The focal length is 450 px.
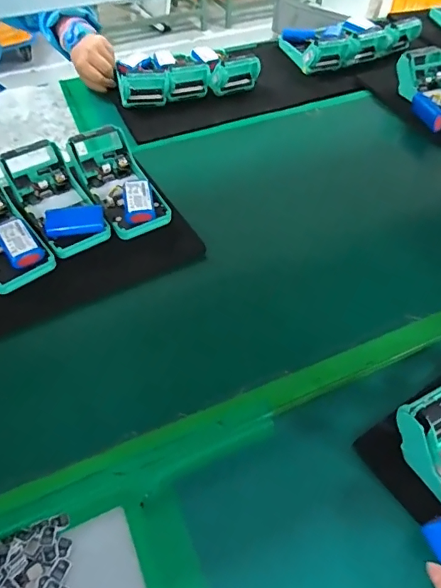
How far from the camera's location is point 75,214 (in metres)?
0.550

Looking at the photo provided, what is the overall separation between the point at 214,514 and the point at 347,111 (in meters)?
0.703

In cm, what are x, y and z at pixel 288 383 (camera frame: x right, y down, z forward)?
(6.7, 8.8, 44.4)

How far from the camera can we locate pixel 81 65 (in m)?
0.809

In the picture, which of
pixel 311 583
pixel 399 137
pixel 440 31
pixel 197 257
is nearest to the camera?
pixel 311 583

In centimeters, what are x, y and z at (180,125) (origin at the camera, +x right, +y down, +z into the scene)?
(-7.3, -30.7, 82.7)

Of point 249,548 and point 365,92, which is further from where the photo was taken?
point 365,92

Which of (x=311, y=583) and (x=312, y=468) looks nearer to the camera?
(x=311, y=583)

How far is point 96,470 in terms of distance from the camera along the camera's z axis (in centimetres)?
40.0

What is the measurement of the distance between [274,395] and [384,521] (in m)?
0.138

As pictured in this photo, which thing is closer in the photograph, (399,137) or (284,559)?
(284,559)

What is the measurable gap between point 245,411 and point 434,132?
0.578 meters

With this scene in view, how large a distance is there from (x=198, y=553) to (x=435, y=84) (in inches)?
32.63

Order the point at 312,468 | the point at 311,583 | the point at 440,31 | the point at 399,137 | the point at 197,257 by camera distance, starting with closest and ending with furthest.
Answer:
the point at 311,583 → the point at 312,468 → the point at 197,257 → the point at 399,137 → the point at 440,31

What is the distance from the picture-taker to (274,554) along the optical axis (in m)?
0.360

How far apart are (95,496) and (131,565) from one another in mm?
64

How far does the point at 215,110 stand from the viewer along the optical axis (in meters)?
0.854

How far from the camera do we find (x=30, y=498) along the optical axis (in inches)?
15.11

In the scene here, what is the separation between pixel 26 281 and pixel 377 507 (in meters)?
0.426

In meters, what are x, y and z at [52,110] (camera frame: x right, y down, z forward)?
(-0.305, -0.334, 0.822)

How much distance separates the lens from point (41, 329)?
0.512 meters

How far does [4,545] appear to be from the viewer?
1.180 ft

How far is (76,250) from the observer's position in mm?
548
